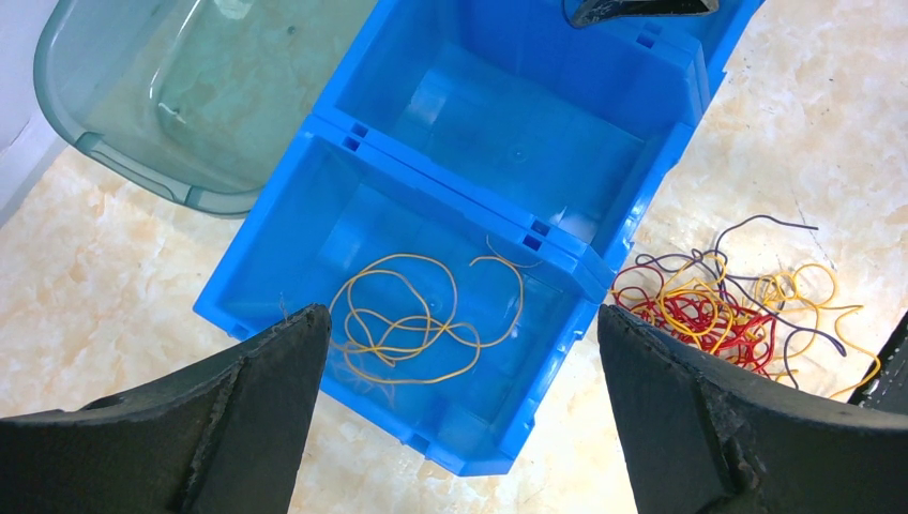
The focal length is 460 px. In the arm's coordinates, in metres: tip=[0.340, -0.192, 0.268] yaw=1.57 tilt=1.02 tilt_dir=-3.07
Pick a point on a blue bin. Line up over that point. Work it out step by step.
Blue bin: pixel (348, 209)
Where the gripper would land: (495, 322)
Gap right in the picture ≈ -0.129 m
Gap up in the picture ≈ 0.099 m
Picture right, in the arm's axes = (cos(yaw), sin(yaw)) = (cos(1.57), sin(1.57)) = (0.001, 1.000)
Picture up, in the arm's axes = (-sin(yaw), cos(yaw)) = (-1.000, 0.001)
Move = gap right * picture right + gap up * picture up = -0.129 * (0.001, 1.000) + 0.099 * (-1.000, 0.001) = (-0.099, -0.129) m
Goal = tip + move = (0.340, -0.192) + (-0.099, -0.129) = (0.241, -0.321) m
Distance to move = sqrt((-0.099)^2 + (-0.129)^2) = 0.163 m
Lined up to begin with (within 0.02 m)? 0.163 >= 0.02, so no
